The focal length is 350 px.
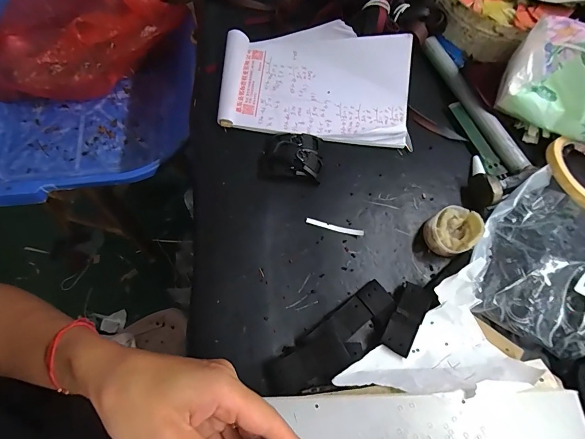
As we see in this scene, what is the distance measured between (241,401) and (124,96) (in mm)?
720

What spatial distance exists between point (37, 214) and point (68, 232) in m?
0.12

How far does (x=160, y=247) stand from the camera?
41.41 inches

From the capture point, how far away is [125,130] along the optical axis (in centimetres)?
69.4

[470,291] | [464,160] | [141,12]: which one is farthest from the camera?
[141,12]

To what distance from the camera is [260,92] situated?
16.09 inches

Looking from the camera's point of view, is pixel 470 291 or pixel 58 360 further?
pixel 470 291

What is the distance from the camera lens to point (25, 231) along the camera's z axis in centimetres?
105.0

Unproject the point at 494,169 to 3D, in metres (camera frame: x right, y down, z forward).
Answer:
(0.224, -0.057, 0.402)

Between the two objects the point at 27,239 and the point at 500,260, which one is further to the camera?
the point at 27,239

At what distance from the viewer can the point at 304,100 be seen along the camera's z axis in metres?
0.41

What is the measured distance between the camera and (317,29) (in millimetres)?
427

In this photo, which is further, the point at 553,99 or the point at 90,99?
the point at 90,99

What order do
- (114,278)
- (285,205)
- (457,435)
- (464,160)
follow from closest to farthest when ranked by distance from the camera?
(457,435)
(285,205)
(464,160)
(114,278)

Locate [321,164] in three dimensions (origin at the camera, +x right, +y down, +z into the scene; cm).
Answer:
(3.1, -6.2, 38.6)

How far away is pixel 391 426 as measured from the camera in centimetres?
26.7

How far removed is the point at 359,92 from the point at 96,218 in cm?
85.1

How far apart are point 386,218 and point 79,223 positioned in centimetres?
98.5

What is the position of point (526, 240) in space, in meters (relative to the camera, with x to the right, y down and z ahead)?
(0.222, 0.019, 0.351)

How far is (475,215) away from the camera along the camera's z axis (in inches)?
13.70

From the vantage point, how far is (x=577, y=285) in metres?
0.32

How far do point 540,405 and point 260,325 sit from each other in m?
0.22

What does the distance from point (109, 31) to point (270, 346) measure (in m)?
0.65
